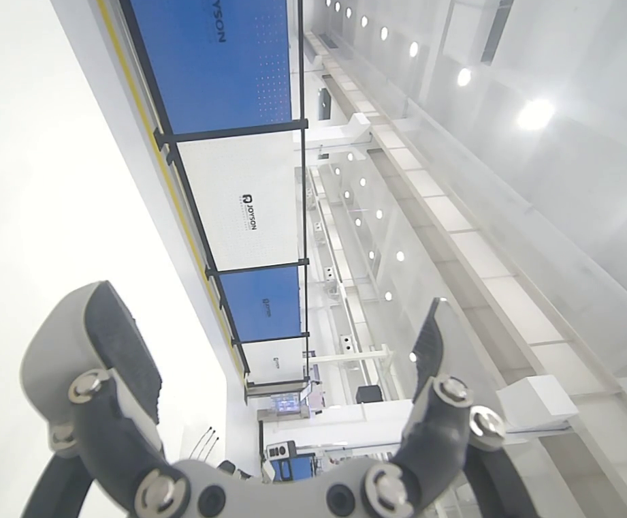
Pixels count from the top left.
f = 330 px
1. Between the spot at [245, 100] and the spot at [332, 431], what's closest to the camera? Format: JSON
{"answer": "spot at [245, 100]"}
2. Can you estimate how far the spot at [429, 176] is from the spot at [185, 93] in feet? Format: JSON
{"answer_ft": 11.8}
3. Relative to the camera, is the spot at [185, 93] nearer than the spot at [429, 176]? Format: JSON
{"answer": true}
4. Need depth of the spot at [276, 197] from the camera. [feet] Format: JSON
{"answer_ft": 7.3}
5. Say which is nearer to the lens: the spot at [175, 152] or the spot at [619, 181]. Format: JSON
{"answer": "spot at [175, 152]"}
